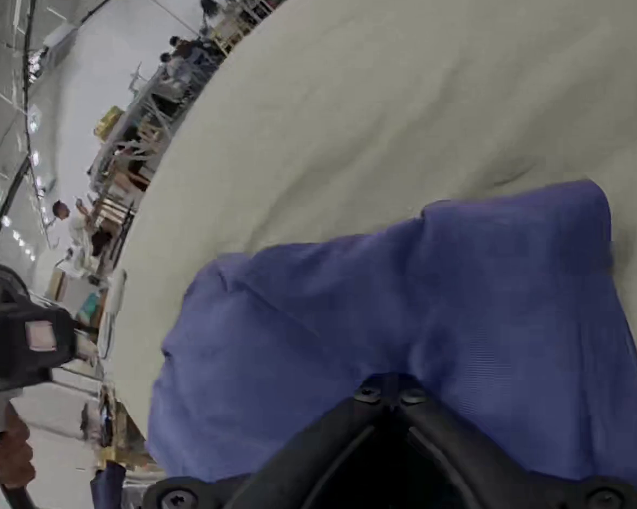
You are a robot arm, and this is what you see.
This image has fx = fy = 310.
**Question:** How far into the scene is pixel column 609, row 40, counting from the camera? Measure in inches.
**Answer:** The depth is 3.7 inches.

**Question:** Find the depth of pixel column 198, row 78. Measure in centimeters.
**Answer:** I'd say 556.7 centimeters.

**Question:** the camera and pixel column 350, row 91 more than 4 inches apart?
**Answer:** yes

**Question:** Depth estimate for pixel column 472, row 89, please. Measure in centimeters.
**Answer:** I'd say 15.8 centimeters.

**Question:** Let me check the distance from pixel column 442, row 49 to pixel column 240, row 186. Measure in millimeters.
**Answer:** I get 249 millimeters.

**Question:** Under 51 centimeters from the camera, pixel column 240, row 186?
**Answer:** yes

